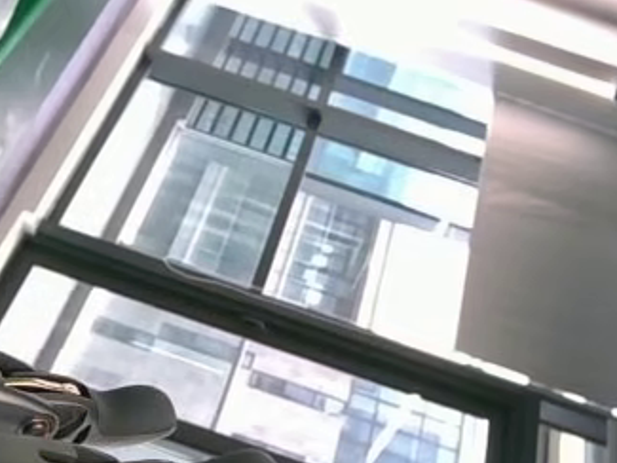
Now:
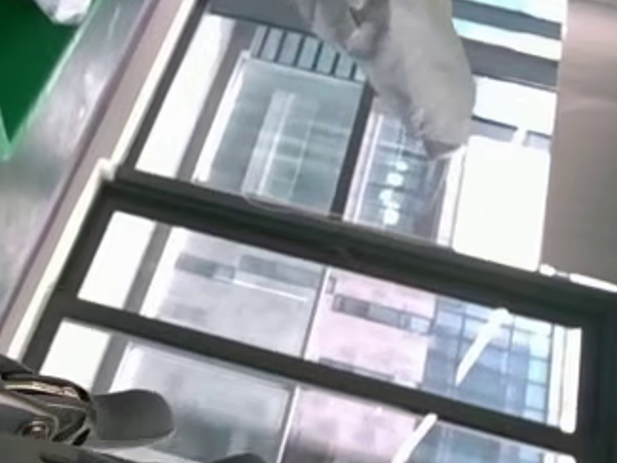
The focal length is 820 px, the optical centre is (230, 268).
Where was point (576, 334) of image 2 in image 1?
[484, 425]
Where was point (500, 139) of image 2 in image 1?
[423, 229]
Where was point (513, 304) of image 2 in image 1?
[426, 391]
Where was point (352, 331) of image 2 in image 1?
[266, 408]
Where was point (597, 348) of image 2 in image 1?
[503, 440]
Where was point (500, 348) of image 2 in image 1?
[410, 434]
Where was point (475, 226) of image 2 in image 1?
[394, 311]
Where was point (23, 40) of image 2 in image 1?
out of view
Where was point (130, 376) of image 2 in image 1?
hidden
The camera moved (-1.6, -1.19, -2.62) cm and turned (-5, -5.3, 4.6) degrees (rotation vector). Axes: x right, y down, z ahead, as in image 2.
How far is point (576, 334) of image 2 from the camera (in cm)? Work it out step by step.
In image 1: (484, 425)
Lens distortion: small
Without the rotation = (484, 425) rotated by (5, 5.3, -4.6) degrees = (576, 332)
Disparity in y = 332 - 334 = -2 px, too small to triangulate
Depth by eye ≈ 292.0 cm
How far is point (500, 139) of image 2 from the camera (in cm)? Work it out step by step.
In image 1: (423, 229)
Lens distortion: small
Without the rotation = (423, 229) rotated by (5, 5.3, -4.6) degrees = (500, 136)
Disparity in y = 136 - 139 = -3 px, too small to triangulate
Depth by eye ≈ 343.3 cm
